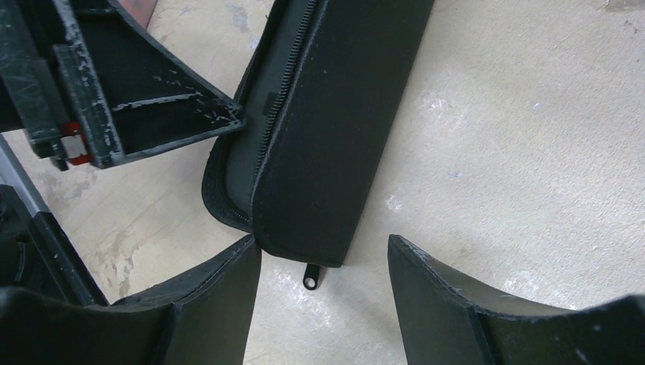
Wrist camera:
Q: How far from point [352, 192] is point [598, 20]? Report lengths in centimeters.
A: 17.0
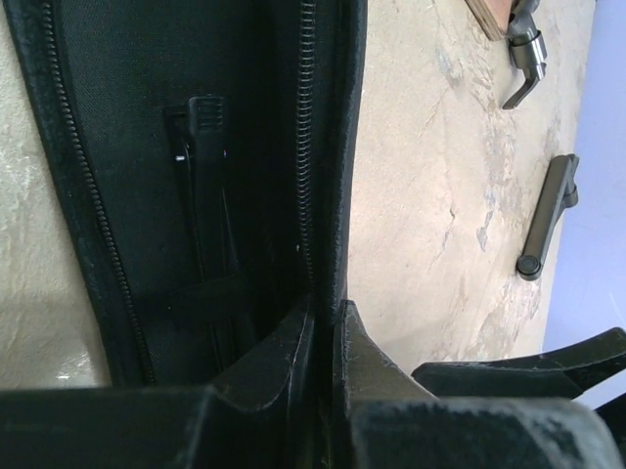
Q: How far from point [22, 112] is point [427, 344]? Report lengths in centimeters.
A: 29.6
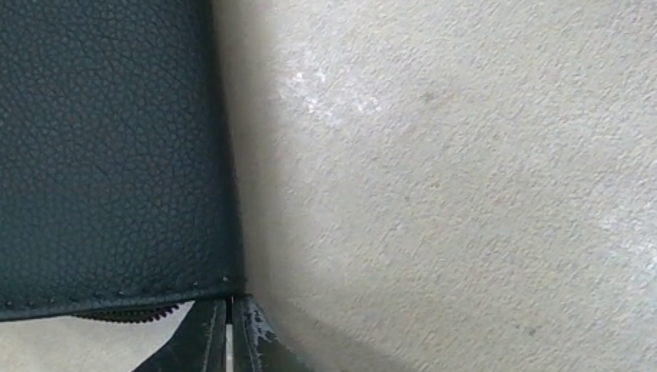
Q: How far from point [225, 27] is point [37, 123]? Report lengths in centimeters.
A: 5.4
